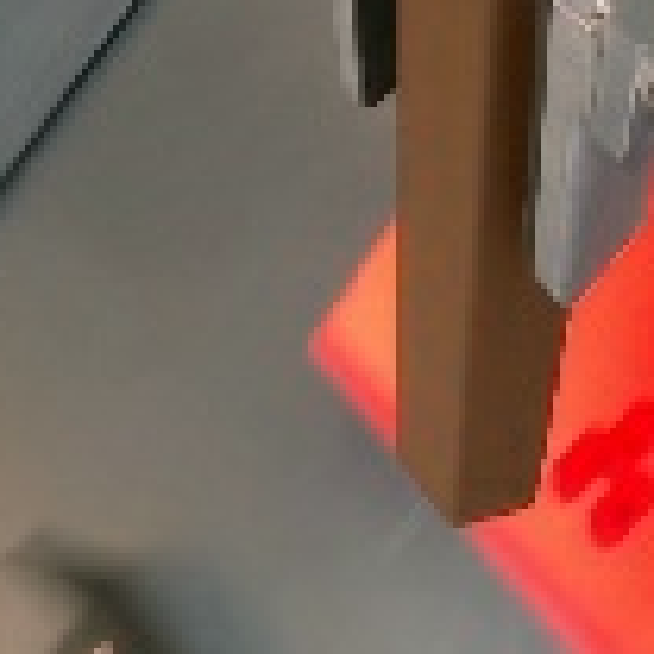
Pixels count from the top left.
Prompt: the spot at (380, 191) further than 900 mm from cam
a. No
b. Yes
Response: a

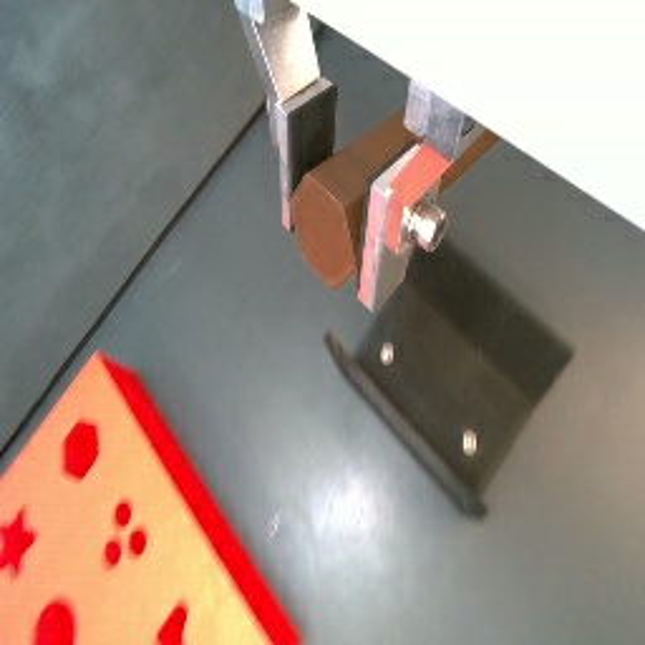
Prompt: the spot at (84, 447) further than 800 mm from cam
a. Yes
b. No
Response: b

